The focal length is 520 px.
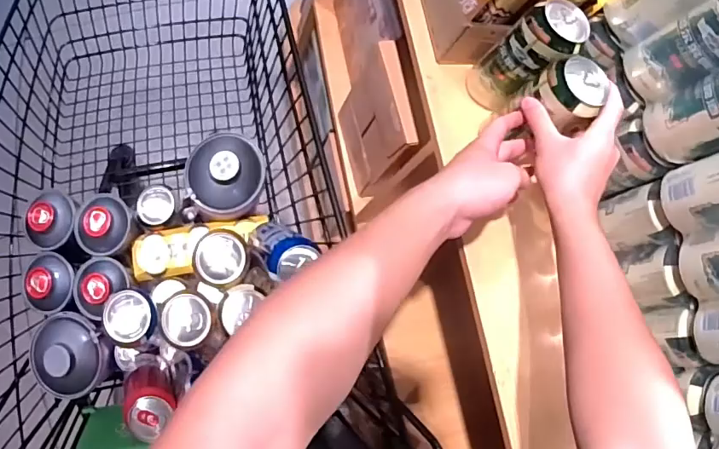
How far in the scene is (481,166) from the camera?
0.412m

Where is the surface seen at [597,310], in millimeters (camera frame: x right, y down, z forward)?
(177, 61, 358)

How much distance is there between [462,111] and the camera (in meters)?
0.597

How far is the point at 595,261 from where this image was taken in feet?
1.253

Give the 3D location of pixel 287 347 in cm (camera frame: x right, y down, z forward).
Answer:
(-3.8, 6.3, 26.8)

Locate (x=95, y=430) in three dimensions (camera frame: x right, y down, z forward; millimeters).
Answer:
(-353, 237, 574)

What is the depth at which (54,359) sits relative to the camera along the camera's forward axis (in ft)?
1.812

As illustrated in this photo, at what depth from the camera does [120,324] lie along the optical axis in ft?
1.698

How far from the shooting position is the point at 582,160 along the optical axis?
1.400 feet

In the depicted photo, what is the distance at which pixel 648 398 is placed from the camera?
29.5cm

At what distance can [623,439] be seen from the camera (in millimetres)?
293

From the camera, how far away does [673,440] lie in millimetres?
272
